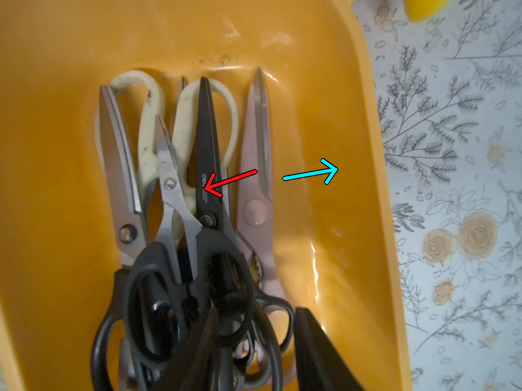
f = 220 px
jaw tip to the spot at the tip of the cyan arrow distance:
85 millimetres.
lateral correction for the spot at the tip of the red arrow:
Left.
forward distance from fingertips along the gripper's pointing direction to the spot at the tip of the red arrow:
44 millimetres.
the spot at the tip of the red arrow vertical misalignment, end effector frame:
Up: 38 millimetres.
